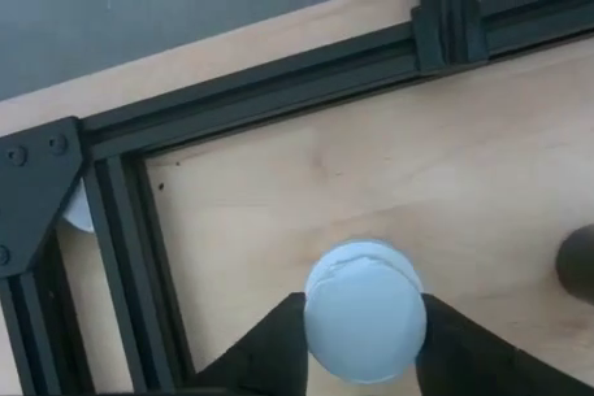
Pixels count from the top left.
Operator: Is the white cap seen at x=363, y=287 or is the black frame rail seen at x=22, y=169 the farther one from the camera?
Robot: black frame rail
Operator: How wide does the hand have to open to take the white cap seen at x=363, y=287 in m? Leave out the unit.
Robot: 0.025
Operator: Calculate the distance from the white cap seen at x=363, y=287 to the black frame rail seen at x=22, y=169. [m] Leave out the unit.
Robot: 0.175
